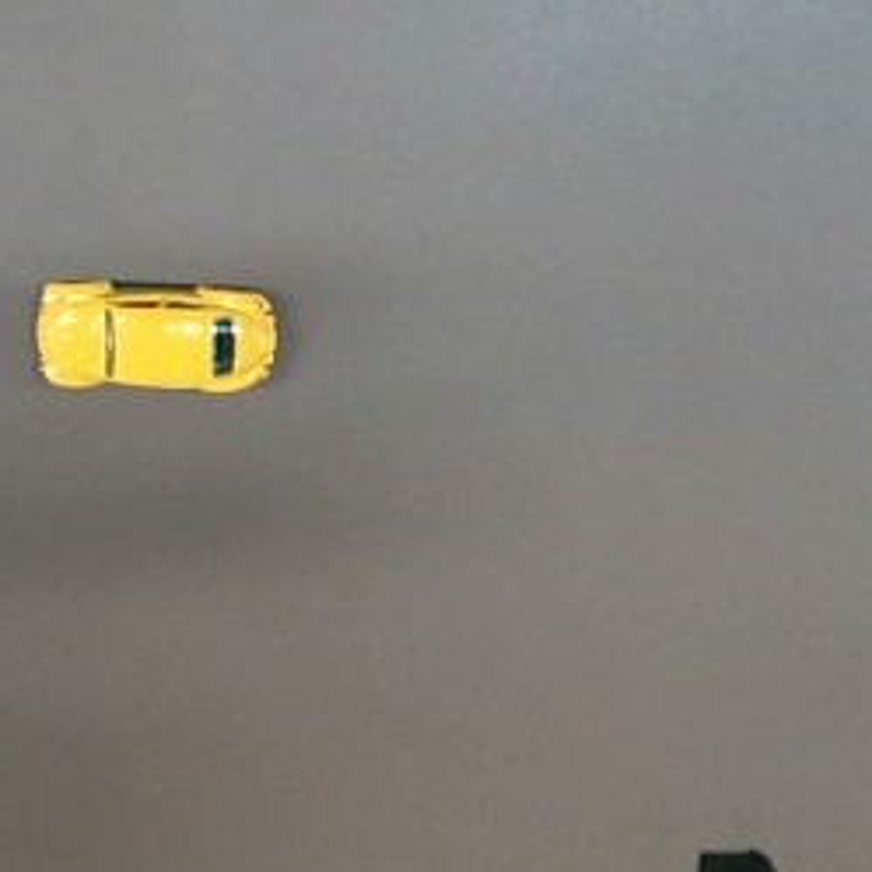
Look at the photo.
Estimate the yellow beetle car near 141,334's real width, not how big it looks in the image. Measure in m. 0.044 m
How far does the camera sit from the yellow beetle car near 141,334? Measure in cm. 58.0 cm
